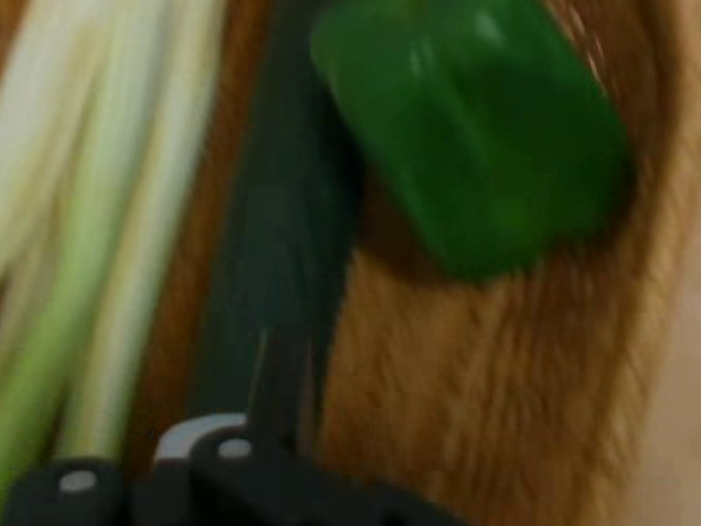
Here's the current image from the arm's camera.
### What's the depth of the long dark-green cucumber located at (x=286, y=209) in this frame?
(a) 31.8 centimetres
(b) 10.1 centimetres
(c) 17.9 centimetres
(a)

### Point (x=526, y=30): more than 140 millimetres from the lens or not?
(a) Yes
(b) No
(a)

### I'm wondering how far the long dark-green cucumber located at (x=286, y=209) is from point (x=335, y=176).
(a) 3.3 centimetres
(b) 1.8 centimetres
(b)

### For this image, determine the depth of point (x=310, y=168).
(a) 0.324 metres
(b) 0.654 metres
(a)

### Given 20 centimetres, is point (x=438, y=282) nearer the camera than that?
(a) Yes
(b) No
(b)

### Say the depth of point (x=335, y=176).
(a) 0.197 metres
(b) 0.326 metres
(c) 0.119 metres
(b)

